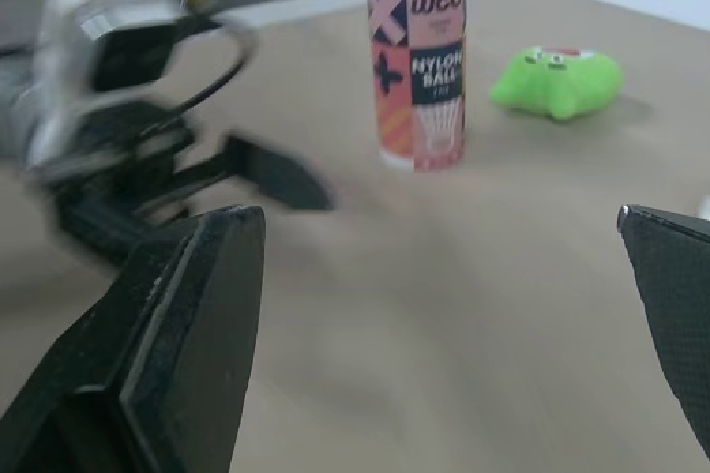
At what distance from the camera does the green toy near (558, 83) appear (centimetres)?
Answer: 41.0
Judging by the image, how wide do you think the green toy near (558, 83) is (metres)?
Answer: 0.056
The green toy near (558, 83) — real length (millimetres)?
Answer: 90
